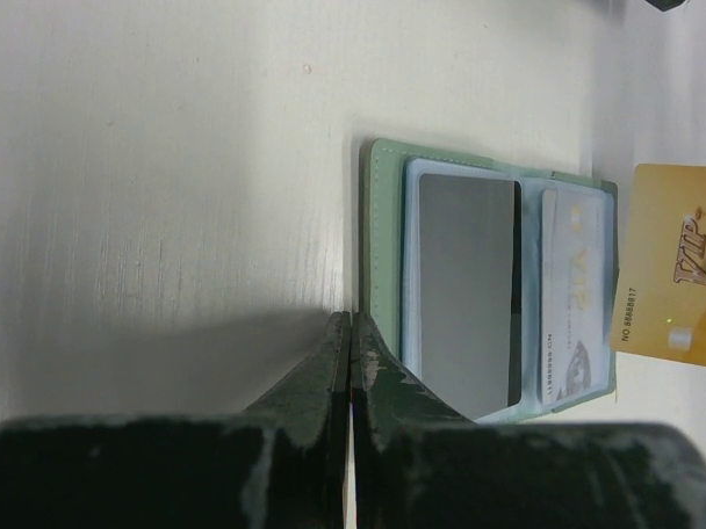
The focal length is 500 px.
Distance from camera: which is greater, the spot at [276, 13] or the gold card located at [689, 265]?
the gold card located at [689, 265]

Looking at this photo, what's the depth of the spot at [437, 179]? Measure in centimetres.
approx. 16.2 centimetres

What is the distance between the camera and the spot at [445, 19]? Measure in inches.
approx. 7.0 inches

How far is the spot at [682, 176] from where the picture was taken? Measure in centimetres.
approx. 21.1 centimetres

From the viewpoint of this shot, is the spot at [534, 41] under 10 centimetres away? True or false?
false

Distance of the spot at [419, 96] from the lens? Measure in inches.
approx. 6.7 inches

